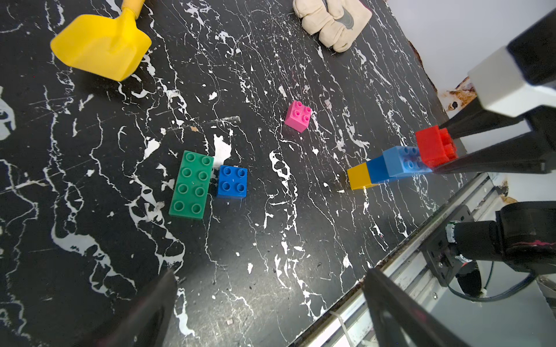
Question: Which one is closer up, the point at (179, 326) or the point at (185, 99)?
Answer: The point at (179, 326)

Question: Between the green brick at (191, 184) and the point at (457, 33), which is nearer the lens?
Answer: The green brick at (191, 184)

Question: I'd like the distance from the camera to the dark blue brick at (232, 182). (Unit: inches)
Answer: 8.4 in

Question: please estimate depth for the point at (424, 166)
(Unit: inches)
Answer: 8.7 in

